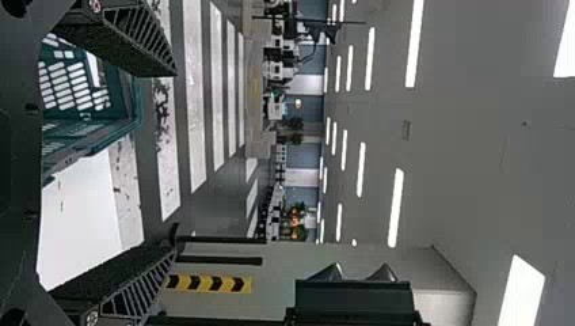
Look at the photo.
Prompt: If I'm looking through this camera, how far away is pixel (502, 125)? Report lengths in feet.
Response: 7.2 ft

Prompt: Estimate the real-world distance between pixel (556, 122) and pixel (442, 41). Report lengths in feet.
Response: 5.8 ft

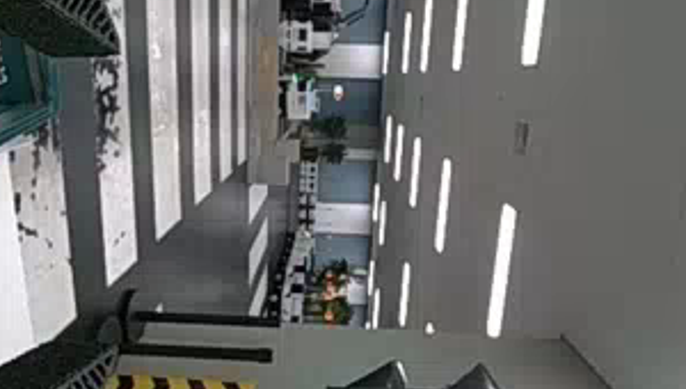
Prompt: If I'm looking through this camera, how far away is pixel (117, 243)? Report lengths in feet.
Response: 8.6 ft

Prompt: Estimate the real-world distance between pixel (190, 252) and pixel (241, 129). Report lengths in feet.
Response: 7.7 ft

